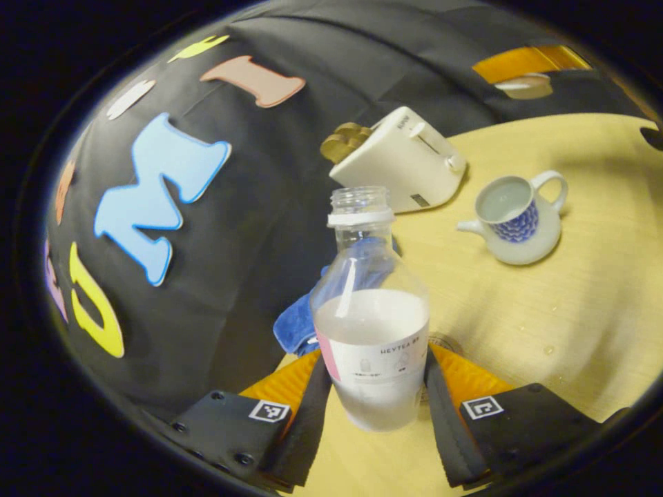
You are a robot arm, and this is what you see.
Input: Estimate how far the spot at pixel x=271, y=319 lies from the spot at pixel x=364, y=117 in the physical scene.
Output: approx. 58.5 centimetres
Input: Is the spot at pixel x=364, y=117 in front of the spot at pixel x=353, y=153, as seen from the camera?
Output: no
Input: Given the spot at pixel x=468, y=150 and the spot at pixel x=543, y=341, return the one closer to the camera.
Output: the spot at pixel x=543, y=341
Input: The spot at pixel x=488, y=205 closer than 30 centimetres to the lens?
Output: yes
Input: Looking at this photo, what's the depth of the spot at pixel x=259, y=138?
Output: approx. 42.8 centimetres
